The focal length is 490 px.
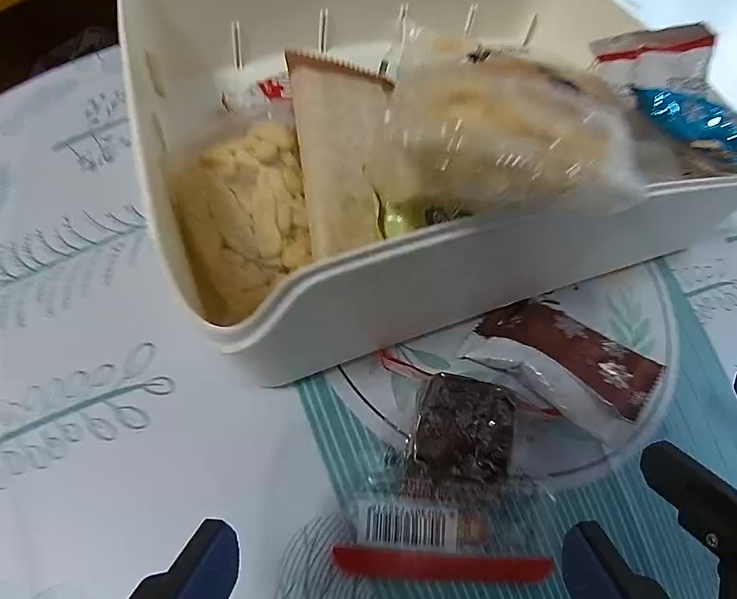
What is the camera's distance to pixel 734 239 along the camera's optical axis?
0.30 m

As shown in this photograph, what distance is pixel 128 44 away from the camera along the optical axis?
0.18 m

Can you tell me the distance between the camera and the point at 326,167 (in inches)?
7.40

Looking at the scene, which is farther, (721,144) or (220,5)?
(220,5)

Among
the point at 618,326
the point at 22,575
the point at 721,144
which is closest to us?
the point at 22,575

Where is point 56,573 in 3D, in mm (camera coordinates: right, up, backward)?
(-131, -102, -145)

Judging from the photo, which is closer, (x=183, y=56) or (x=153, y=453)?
(x=153, y=453)

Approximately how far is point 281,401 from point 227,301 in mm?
48

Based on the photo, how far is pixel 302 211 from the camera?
195 mm

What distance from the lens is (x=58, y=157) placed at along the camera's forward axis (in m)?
0.26

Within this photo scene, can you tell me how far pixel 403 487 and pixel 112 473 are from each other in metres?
0.12

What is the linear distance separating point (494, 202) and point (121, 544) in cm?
17.9

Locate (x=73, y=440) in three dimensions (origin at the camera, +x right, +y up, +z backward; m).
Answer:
(-0.128, -0.053, -0.175)

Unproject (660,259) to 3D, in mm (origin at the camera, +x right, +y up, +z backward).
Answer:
(181, 33, -268)

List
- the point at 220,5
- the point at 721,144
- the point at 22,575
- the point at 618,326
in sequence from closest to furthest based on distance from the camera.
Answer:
the point at 22,575, the point at 721,144, the point at 618,326, the point at 220,5

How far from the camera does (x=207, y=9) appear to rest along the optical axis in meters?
0.26

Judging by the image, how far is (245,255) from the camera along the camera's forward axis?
0.600 feet

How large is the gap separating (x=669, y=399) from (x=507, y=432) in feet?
0.36

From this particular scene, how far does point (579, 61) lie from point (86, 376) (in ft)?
1.28

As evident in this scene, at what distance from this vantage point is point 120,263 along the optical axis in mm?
221

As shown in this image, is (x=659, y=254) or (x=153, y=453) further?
(x=659, y=254)

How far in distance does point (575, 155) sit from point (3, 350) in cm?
25.0

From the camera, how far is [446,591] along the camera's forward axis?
0.16m
